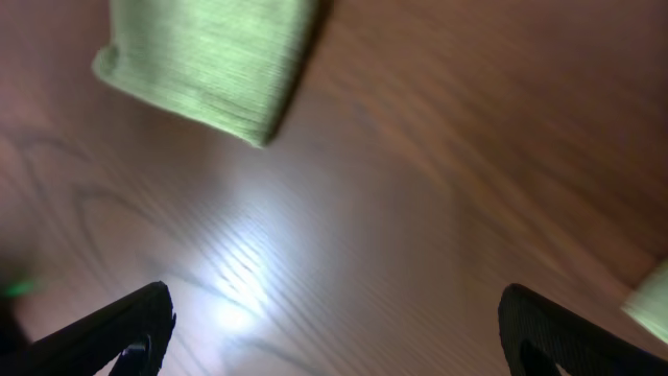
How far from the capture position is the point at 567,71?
23.8 centimetres

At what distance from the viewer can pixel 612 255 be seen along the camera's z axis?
23.2cm

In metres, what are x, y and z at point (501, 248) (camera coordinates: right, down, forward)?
(0.126, 0.045, 0.248)

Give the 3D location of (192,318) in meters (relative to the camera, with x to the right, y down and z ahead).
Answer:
(-0.125, 0.119, 0.305)

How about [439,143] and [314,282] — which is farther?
[314,282]

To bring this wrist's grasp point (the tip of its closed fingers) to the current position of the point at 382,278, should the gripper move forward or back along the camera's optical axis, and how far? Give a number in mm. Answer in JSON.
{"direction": "forward", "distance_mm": 173}

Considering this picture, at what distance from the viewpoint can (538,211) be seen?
9.54 inches

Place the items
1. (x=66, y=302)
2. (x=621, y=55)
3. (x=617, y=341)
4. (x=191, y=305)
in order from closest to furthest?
(x=617, y=341), (x=621, y=55), (x=191, y=305), (x=66, y=302)

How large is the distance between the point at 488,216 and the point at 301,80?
18.2 centimetres

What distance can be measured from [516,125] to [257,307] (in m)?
0.25

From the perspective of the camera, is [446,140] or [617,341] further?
[446,140]

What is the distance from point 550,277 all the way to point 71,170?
1.426 feet

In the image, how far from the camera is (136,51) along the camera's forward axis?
272mm

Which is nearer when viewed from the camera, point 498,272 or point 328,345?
point 498,272

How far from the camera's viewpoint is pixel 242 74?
26.2cm

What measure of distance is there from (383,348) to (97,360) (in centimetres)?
23.8

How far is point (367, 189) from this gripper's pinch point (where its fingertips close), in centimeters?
18.1

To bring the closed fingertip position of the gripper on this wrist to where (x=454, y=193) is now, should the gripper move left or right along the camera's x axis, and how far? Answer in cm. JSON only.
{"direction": "right", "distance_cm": 9.3}

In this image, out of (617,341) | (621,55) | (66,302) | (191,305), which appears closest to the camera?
(617,341)

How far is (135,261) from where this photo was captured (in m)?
0.32

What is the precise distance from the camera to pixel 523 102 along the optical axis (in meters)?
0.24

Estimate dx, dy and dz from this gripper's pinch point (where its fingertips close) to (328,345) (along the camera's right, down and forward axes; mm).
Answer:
(-2, 96, 183)

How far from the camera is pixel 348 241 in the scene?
274mm

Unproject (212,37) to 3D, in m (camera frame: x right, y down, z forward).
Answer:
(-0.090, -0.114, 0.257)

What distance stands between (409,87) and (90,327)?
247 millimetres

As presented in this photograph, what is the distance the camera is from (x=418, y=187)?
26.1cm

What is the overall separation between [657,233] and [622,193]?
3.3 cm
